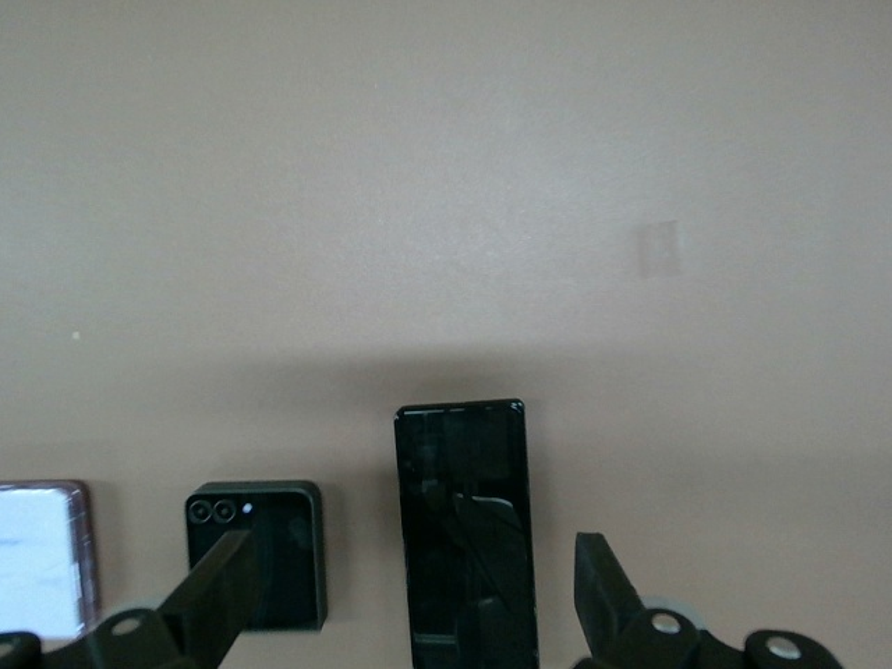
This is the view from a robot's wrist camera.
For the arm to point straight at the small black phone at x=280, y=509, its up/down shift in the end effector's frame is 0.042 m down.
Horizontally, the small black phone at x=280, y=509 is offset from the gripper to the left.
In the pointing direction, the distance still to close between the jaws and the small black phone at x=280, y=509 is 0.128 m.
